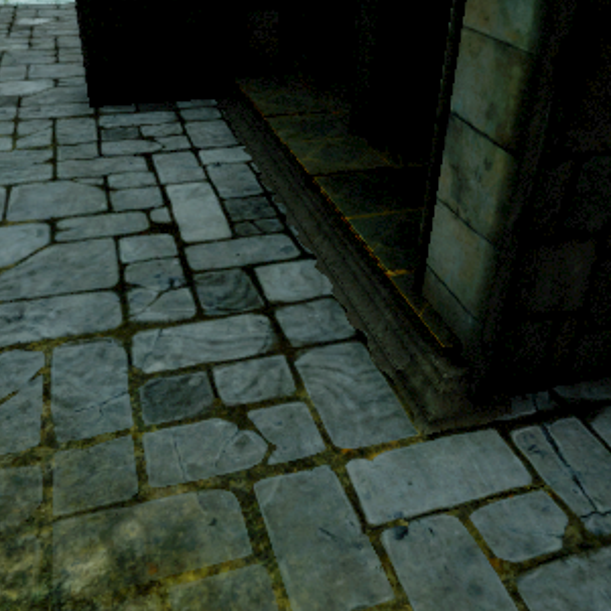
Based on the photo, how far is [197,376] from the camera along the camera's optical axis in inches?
154

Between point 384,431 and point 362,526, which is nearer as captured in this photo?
point 362,526

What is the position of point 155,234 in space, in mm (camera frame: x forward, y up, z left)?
(5271, 598, 1240)

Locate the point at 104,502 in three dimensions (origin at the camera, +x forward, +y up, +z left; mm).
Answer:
(3147, -922, 960)

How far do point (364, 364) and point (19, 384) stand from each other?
2.04m

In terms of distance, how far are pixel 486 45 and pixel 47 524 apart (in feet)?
10.0

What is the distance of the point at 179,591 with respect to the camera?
282cm

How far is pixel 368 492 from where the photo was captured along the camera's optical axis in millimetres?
3265

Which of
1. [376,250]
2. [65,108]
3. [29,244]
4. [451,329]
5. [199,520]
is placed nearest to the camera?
[199,520]

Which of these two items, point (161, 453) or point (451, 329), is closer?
point (161, 453)

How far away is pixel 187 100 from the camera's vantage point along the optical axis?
811 cm

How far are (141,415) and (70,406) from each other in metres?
0.41

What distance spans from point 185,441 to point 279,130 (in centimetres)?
392

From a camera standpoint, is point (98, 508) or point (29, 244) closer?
point (98, 508)

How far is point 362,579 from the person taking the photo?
9.48ft

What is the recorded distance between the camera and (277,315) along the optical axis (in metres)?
4.42

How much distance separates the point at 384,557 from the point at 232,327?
1831 millimetres

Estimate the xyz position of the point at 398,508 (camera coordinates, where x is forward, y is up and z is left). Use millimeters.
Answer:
(3206, -958, -441)

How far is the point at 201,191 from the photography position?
5.96m

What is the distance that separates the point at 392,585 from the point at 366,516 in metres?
0.35

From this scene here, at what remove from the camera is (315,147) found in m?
6.08

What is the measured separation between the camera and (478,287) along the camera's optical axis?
3527 mm

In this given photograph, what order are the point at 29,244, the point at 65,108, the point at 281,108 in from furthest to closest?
the point at 65,108, the point at 281,108, the point at 29,244
